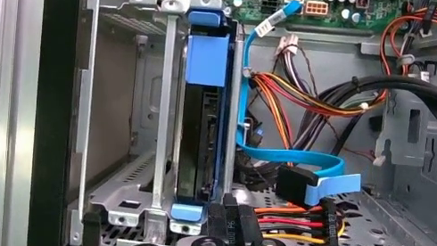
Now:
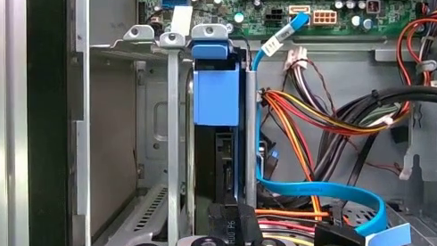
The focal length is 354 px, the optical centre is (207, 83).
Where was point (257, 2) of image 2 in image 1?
out of view
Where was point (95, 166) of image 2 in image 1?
[94, 120]
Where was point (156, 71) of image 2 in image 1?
[156, 47]
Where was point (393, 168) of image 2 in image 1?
[369, 154]
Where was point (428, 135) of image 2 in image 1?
[400, 122]
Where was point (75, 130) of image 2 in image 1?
[80, 77]
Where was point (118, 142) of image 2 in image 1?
[115, 105]
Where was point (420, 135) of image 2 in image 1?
[393, 121]
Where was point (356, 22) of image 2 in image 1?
[345, 15]
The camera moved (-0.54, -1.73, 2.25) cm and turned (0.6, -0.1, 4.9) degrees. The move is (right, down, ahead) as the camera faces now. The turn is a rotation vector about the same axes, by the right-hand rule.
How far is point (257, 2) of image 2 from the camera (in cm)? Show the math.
Match in image 1: out of view, so can't triangulate
Depth by eye ~ 29.8 cm
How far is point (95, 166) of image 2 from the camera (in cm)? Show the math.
Match in image 1: (94, 120)
Lens distortion: small
Corrected for the turn = (94, 120) rotated by (-0.6, 0.1, -4.9) degrees = (98, 133)
Disparity in y = 133 - 166 = -33 px
Pixels from centre = 133 - 83 = 50 px
Depth = (focal length * move down - pixels from centre * move ahead) / disparity = (354 * (-1.73) - 50 * 2.25) / (-33) = (-612.42 - 112.5) / (-33) = -724.92 / (-33) = 22.0 cm
